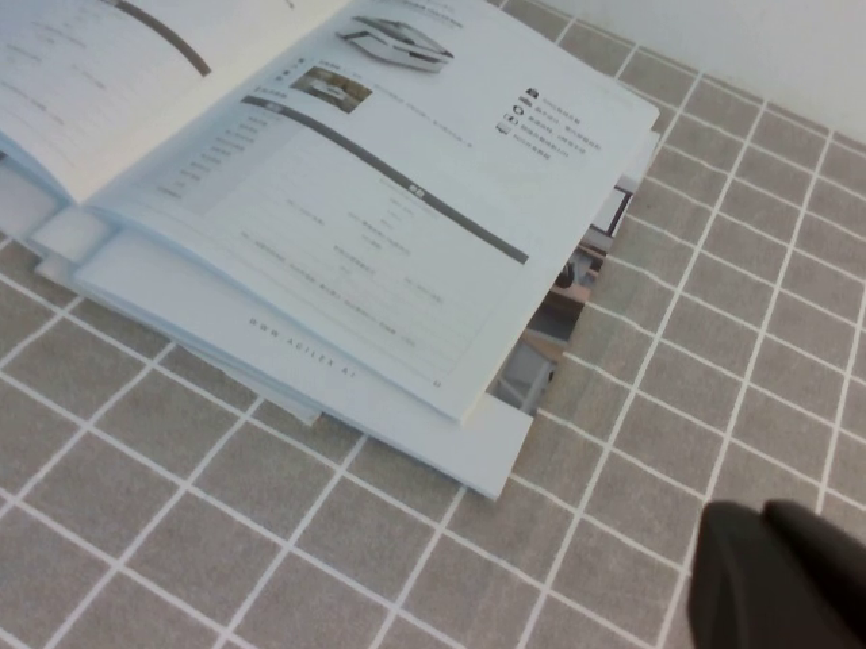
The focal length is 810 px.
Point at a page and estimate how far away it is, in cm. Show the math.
Pixel: (401, 188)
Opposite edges: (257, 83), (558, 271)
Span in pixels = √((558 - 257)² + (271 - 83)²) = 355 px
Real span ≈ 20.1 cm
Distance = focal length · real span / span in pixels = 810 · 20.1 / 355 = 45.9 cm
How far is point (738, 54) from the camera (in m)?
0.572
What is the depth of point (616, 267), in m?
0.456
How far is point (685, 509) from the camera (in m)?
0.369
